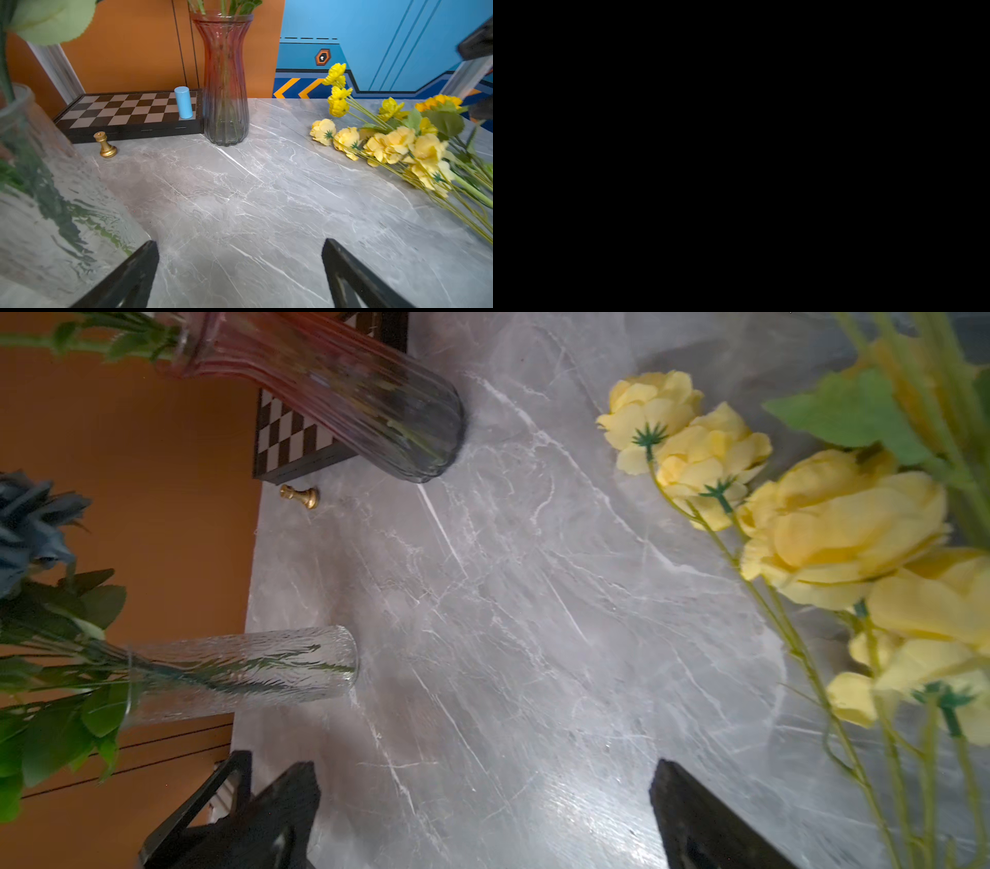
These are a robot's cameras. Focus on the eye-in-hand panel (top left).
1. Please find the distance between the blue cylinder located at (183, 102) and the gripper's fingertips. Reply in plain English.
I'd put it at 32.6 cm.
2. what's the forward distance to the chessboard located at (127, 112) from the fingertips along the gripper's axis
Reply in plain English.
About 32.9 cm along the axis.
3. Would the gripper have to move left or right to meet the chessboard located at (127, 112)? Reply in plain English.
From what I can see, left.
